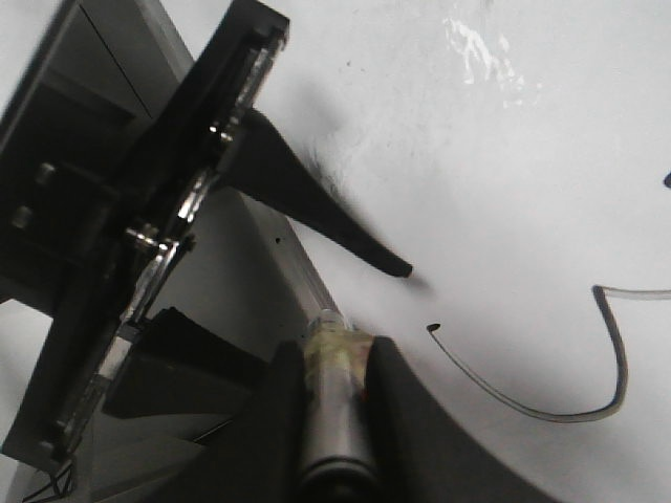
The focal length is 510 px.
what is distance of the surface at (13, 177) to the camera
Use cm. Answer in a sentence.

From the look of it, the surface at (13, 177) is 13.2 centimetres from the camera.

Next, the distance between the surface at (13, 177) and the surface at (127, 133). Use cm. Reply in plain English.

Straight-line distance, the surface at (13, 177) to the surface at (127, 133): 3.0 centimetres.

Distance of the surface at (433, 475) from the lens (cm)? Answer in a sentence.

Looking through the camera, the surface at (433, 475) is about 6.6 centimetres away.

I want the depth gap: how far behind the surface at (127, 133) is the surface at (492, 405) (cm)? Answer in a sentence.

The surface at (492, 405) is more remote from the camera than the surface at (127, 133) by 5.6 centimetres.

